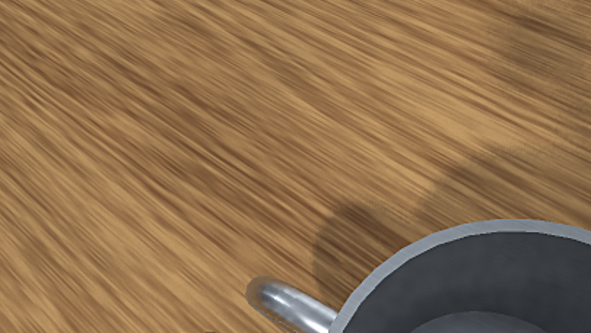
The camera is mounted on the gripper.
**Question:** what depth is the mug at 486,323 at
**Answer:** About 19.7 cm.

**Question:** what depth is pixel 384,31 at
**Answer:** About 27.1 cm.

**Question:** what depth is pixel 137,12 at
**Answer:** About 31.7 cm.

